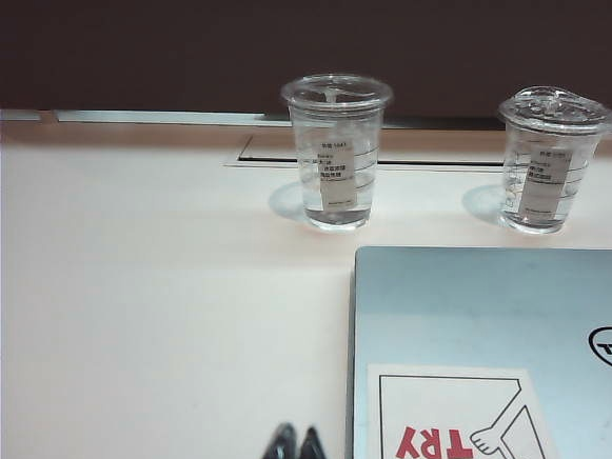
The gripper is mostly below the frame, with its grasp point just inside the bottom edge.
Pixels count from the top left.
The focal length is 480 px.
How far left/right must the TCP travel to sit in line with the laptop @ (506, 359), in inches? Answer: 4 in right
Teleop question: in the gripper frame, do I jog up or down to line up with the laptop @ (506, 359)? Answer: down
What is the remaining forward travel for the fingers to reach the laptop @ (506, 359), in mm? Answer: 153 mm
